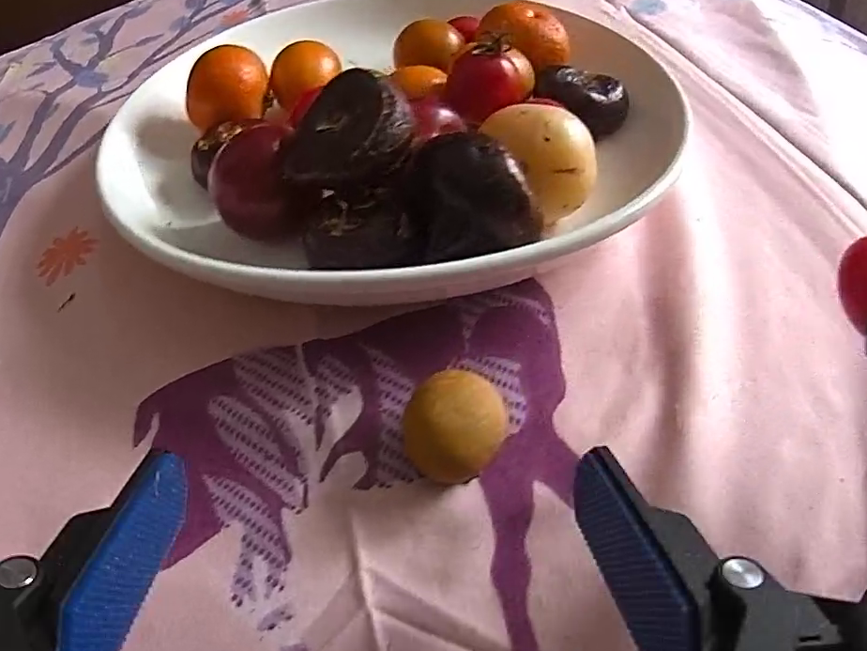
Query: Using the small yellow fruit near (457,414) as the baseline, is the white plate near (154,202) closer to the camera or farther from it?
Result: farther
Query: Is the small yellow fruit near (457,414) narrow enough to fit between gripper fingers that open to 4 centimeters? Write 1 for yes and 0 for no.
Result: 1
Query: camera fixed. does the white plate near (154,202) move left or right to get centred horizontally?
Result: right
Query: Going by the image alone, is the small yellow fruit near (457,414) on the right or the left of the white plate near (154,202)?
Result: right
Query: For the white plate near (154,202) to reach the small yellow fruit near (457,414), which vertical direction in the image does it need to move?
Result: down
